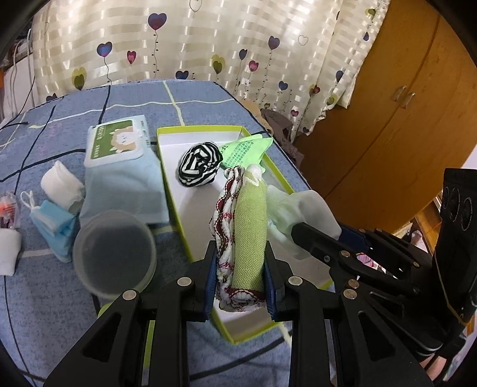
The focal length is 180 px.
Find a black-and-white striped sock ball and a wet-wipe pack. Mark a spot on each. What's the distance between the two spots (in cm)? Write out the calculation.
Black-and-white striped sock ball: pixel (198, 166), depth ≈ 22.7 cm
Wet-wipe pack: pixel (119, 143), depth ≈ 15.2 cm
Offset in the image plane ≈ 7.2 cm
Depth offset = 22.7 − 15.2 = 7.5 cm
Straight-line distance = √(offset in the image plane² + depth offset²) = √(7.2² + 7.5²) = 10.4 cm
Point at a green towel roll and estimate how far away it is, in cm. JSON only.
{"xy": [249, 235], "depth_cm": 10.6}
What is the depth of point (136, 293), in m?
0.065
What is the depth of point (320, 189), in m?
1.015
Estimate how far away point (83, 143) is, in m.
0.216
